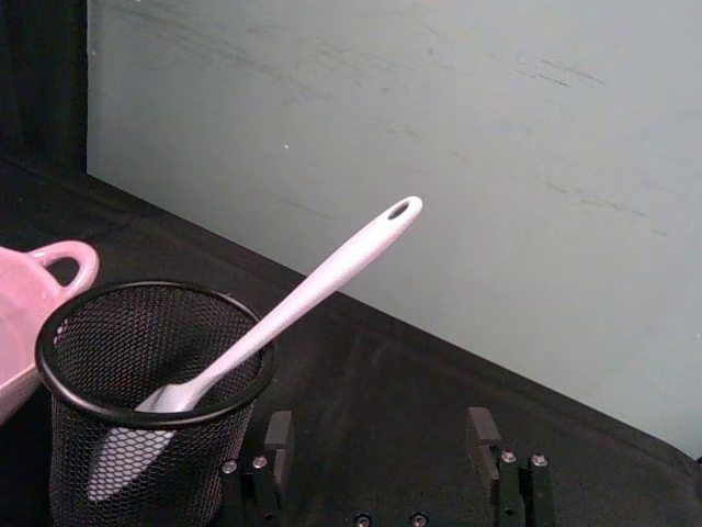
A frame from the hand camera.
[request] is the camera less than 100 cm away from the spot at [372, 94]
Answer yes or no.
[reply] Yes
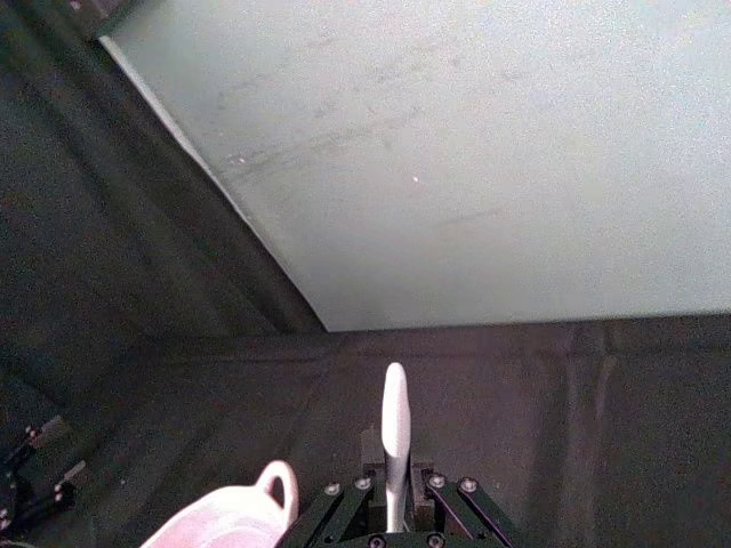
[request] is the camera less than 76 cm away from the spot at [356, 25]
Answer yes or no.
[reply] Yes
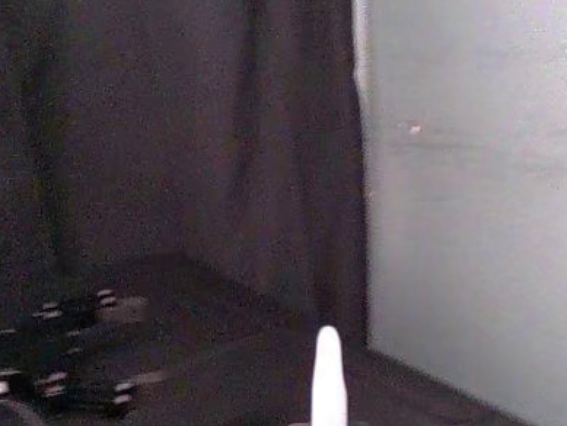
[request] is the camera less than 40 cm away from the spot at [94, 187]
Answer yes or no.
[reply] No
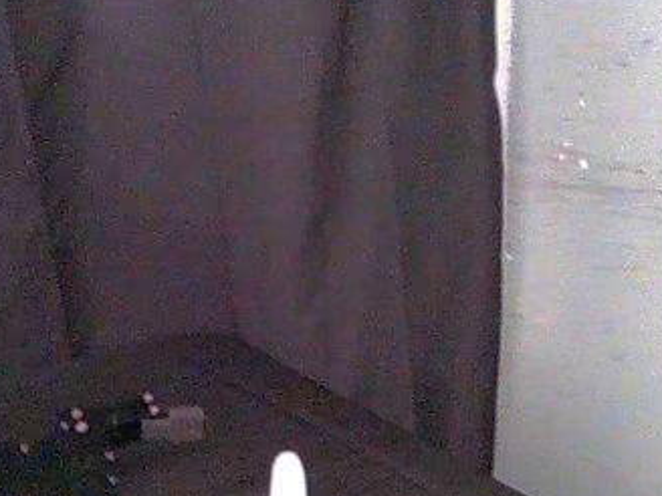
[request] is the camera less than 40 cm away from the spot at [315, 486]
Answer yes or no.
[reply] No
